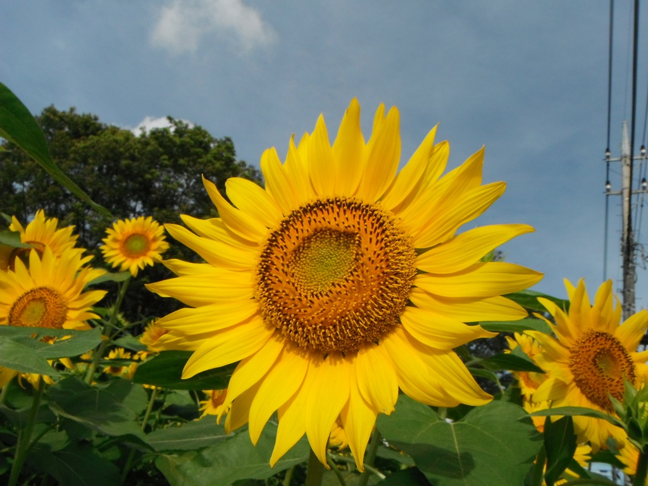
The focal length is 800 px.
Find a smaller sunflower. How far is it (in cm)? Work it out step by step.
Pixel: (134, 243)
Edges: (104, 253), (163, 235)
Apparent size = √((163 − 104)² + (253 − 235)²) = 62 px
Real size ≈ 13.2 cm
Depth = focal length × real size ÷ apparent size = 800 × 13.2 ÷ 62 = 170.3 cm
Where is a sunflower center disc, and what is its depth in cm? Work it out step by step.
Pixel: (335, 274)
Edges: (266, 319), (402, 230)
Apparent size = √((402 − 266)² + (319 − 230)²) = 163 px
Real size ≈ 11.0 cm
Depth = focal length × real size ÷ apparent size = 800 × 11.0 ÷ 163 = 54.0 cm
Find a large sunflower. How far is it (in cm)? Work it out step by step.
Pixel: (343, 285)
Edges: (184, 372), (502, 190)
Apparent size = √((502 − 184)² + (372 − 190)²) = 366 px
Real size ≈ 24.1 cm
Depth = focal length × real size ÷ apparent size = 800 × 24.1 ÷ 366 = 52.7 cm
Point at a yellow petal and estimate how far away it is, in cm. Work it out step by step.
Pixel: (480, 280)
Edges: (415, 285), (541, 274)
Apparent size = √((541 − 415)² + (285 − 274)²) = 126 px
Real size ≈ 7.7 cm
Depth = focal length × real size ÷ apparent size = 800 × 7.7 ÷ 126 = 48.9 cm
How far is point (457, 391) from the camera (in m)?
0.476
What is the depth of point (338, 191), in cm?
57.4
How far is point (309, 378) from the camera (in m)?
0.519
